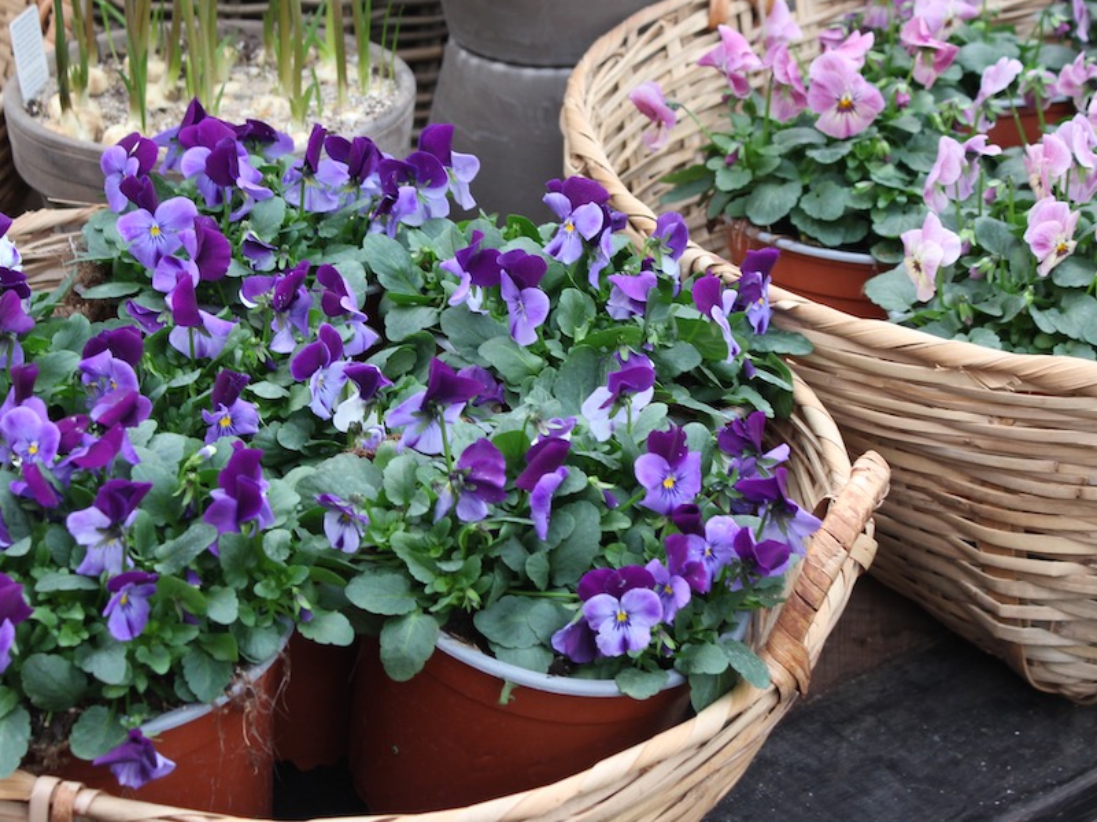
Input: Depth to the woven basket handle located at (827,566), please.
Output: Somewhere near 1.12 m.
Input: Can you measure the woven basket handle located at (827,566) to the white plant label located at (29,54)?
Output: roughly 0.74 m
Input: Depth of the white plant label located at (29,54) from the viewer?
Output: I'd say 1.59 m.
